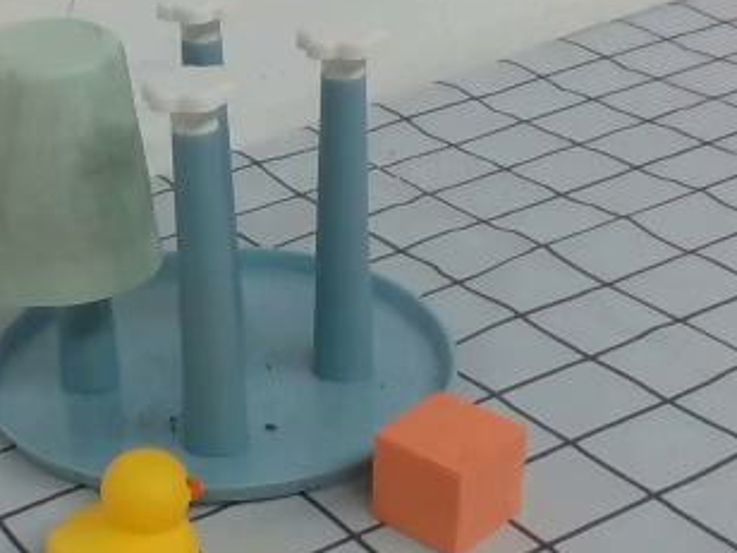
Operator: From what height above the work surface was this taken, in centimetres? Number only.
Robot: 30.8
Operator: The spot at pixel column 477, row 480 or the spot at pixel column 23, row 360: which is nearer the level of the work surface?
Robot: spot at pixel column 23, row 360
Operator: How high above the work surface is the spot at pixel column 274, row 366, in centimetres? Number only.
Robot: 0.0
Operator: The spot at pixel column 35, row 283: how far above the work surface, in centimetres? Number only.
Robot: 6.5
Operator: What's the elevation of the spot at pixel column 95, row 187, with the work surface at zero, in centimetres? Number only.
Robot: 10.0
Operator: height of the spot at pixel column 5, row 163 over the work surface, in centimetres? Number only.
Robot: 11.2
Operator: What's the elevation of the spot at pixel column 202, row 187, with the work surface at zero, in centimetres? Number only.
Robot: 11.1
